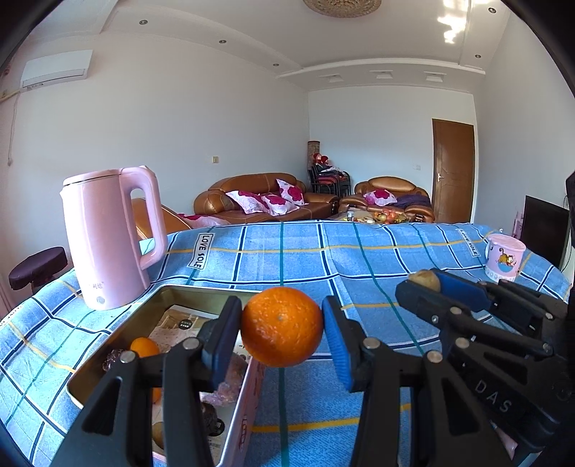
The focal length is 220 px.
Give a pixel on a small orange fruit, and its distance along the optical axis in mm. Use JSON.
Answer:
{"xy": [143, 347], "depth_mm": 168}

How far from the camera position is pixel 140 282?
31.5cm

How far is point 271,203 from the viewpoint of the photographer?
2583 mm

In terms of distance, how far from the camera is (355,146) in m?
3.894

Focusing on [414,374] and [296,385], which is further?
[296,385]

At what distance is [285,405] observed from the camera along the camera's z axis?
150mm

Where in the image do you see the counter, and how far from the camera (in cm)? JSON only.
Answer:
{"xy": [359, 258], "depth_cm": 38.1}

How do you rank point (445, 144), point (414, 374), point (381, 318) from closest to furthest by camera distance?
point (414, 374) → point (381, 318) → point (445, 144)

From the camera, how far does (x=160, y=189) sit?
2.084 m

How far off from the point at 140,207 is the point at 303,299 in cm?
127.1

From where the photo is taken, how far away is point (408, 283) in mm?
121

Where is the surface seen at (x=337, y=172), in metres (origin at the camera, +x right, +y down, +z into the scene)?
(1.038, -1.337, 3.808)

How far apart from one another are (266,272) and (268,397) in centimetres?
23.1

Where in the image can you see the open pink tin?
[118,351]

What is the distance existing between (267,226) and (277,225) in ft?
0.072

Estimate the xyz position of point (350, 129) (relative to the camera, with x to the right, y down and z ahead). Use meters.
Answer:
(1.390, -2.348, 3.835)

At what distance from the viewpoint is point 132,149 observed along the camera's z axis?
1.699 m

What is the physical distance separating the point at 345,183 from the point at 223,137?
243.2 cm

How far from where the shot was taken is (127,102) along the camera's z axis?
147.3 cm

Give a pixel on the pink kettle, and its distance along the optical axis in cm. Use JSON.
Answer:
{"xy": [107, 237], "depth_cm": 25.6}

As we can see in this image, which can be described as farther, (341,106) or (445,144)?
(341,106)
